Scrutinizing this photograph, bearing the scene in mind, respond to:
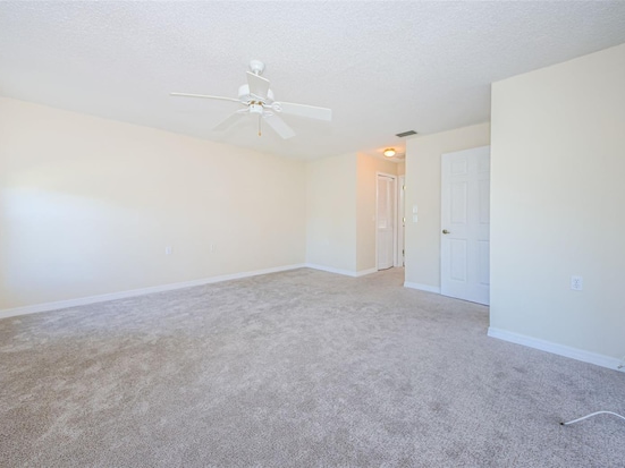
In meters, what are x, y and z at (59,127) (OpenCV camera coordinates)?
(-3.09, -1.30, 3.41)

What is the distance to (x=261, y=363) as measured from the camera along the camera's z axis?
222 centimetres

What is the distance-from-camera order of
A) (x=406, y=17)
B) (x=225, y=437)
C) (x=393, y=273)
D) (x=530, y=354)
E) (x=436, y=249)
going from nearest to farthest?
(x=225, y=437) < (x=406, y=17) < (x=530, y=354) < (x=436, y=249) < (x=393, y=273)

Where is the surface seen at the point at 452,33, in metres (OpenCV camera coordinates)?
(0.98, -1.41, 1.99)

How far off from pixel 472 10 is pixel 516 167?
144 centimetres

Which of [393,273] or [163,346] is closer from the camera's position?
[163,346]

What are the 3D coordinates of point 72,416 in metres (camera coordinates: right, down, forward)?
(-1.38, 1.05, 1.60)

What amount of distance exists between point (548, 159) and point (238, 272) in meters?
4.67

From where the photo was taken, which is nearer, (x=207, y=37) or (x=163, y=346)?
(x=207, y=37)

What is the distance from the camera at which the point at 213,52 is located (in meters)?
2.20

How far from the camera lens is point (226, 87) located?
2.75 m

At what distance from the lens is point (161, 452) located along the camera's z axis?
136 centimetres

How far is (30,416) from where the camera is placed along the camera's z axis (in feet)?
5.25

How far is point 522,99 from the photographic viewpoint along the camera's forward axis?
8.39ft

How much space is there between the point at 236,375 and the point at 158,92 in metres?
2.84

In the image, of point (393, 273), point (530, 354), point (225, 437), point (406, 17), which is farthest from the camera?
point (393, 273)

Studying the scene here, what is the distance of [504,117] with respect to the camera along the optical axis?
2.64 m

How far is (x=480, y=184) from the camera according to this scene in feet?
12.2

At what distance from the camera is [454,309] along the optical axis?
3.49 meters

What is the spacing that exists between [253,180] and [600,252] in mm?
4843

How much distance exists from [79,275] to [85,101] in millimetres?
2132

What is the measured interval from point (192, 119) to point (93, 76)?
1206 mm
